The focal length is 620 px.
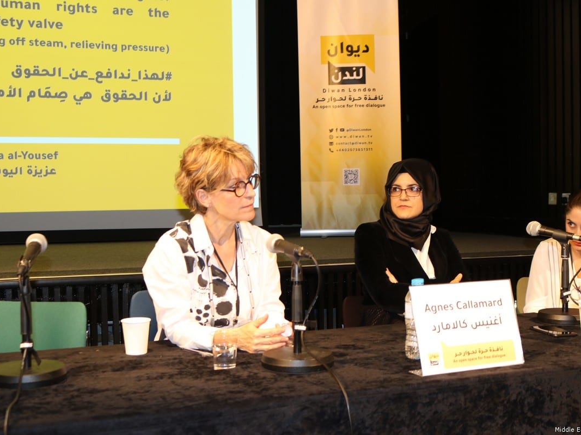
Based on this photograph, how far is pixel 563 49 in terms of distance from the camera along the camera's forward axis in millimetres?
4933

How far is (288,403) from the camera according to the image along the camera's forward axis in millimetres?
1247

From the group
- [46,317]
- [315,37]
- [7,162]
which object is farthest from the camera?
[315,37]

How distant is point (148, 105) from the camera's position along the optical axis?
4.08 metres

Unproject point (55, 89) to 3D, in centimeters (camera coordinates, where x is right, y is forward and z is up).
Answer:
(-149, 394, 82)

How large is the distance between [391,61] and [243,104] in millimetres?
1367

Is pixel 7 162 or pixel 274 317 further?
pixel 7 162

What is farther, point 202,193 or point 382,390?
point 202,193

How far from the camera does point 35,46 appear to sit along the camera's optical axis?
12.8ft

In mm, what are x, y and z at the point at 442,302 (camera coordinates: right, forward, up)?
(364, 1478, -204)

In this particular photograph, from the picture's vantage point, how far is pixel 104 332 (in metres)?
3.49

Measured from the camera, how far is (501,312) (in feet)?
5.07

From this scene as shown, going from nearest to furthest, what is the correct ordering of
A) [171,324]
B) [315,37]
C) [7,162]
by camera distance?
[171,324], [7,162], [315,37]

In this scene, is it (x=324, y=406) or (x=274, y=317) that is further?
(x=274, y=317)

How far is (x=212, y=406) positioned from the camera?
1206 millimetres

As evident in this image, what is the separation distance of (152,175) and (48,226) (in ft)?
2.43

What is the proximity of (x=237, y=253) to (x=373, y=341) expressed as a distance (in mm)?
565

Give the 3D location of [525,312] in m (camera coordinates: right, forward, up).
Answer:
(0.93, 2.43, -0.37)

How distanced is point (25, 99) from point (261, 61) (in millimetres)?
1599

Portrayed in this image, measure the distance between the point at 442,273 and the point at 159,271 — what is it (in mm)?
1282

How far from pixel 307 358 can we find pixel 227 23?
3.27 meters

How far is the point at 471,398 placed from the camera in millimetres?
1390

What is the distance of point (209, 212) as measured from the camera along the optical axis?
205cm
